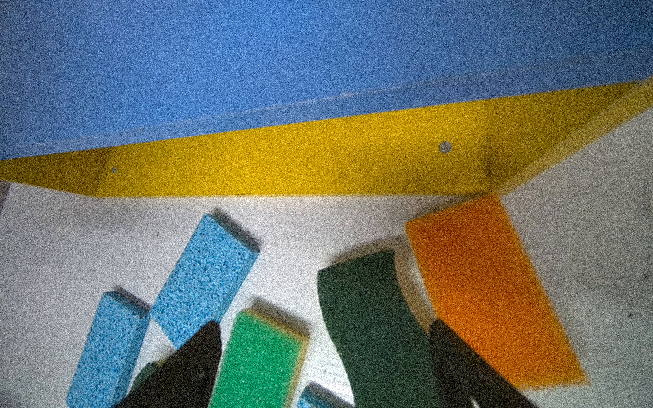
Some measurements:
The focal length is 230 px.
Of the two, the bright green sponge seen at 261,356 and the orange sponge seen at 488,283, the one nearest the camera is the orange sponge.
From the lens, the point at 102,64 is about 0.135 m away.
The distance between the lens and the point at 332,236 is 0.220 m.
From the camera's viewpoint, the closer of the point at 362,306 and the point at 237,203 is the point at 362,306.
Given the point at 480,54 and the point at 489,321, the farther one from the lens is the point at 489,321.
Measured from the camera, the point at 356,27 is 0.081 m away.
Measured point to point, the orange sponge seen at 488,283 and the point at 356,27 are 0.167 m apart.
